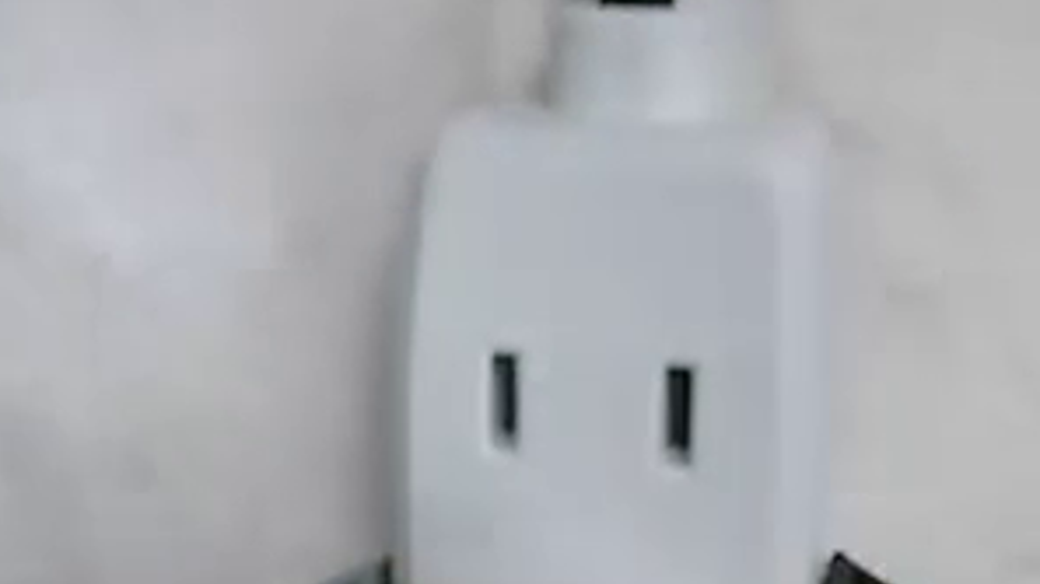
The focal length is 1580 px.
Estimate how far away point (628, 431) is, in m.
0.110
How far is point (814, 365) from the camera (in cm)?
10.8
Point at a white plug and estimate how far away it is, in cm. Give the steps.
Location: (607, 561)
Opposite edges: (407, 488), (822, 553)
Size in the image = sqrt((822 - 407)^2 + (553 - 488)^2) = 420 px
Real size: about 3.0 cm
Depth = focal length * real size / size in the image = 1580 * 3.0 / 420 = 11.3 cm
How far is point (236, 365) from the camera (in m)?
0.136
